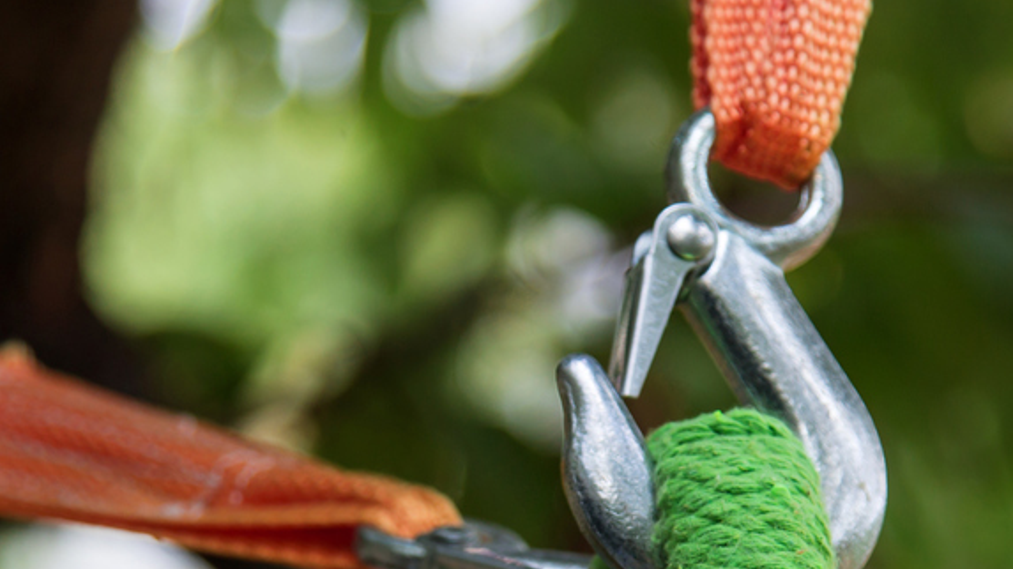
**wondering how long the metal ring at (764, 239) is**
3.1cm

